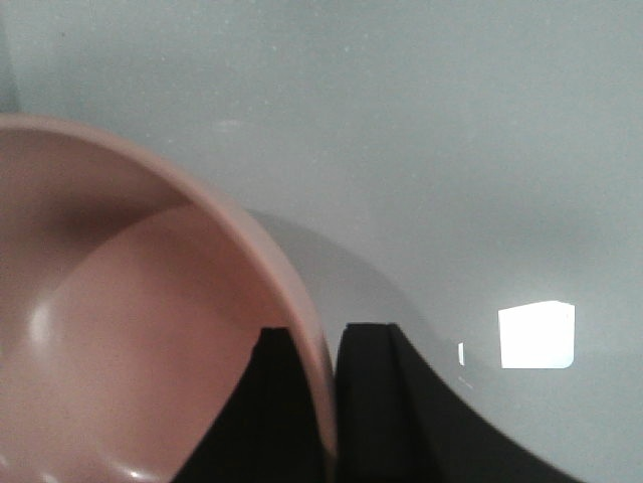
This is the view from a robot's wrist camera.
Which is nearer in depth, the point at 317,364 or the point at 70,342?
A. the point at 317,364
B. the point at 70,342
A
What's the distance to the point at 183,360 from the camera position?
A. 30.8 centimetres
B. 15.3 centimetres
B
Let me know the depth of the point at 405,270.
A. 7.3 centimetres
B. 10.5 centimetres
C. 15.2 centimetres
C
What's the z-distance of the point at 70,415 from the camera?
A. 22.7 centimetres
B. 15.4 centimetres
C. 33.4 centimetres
B
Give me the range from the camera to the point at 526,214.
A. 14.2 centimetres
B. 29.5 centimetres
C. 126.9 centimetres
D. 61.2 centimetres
A
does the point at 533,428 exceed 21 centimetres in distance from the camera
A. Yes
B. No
B
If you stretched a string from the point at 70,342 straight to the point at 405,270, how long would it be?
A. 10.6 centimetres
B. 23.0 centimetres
A
